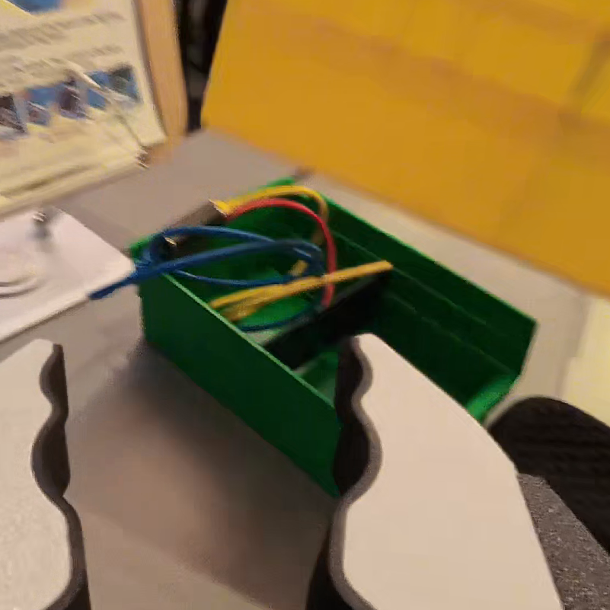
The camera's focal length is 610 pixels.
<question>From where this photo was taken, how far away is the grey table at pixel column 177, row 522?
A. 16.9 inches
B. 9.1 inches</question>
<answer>A</answer>
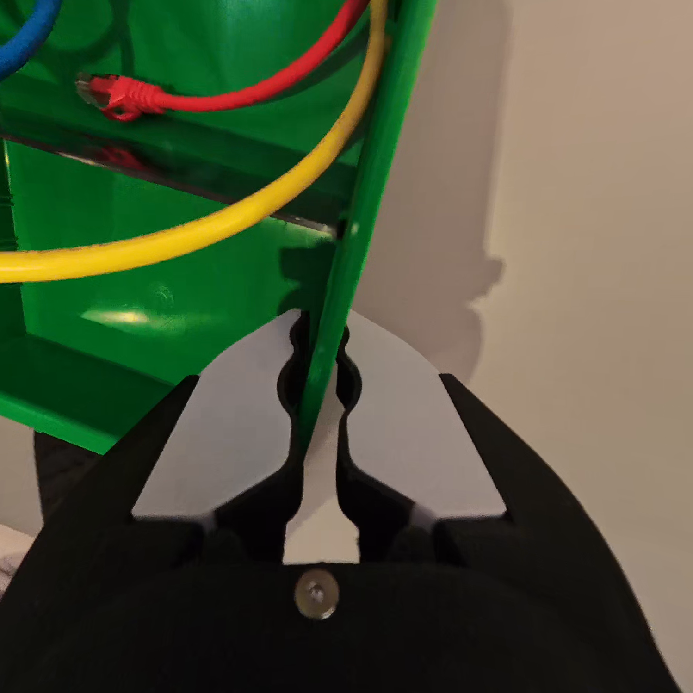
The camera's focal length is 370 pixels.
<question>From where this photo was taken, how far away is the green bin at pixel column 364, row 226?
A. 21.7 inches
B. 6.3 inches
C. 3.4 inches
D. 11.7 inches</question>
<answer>C</answer>
